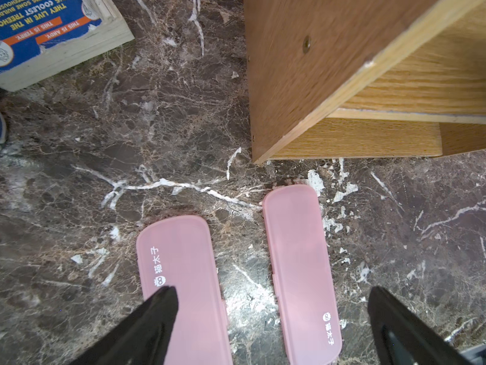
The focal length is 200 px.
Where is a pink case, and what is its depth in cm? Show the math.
Location: (291, 210)
Endpoints: (273, 281), (330, 271)
Apparent size = sqrt((330 - 273)^2 + (281 - 271)^2) = 58 px
Real size: about 7.7 cm
Distance = focal length * real size / apparent size = 200 * 7.7 / 58 = 26.6 cm
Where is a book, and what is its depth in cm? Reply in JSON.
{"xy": [44, 36], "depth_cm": 19.3}
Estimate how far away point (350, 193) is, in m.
0.304
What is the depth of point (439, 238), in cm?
34.6
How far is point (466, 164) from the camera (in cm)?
37.6
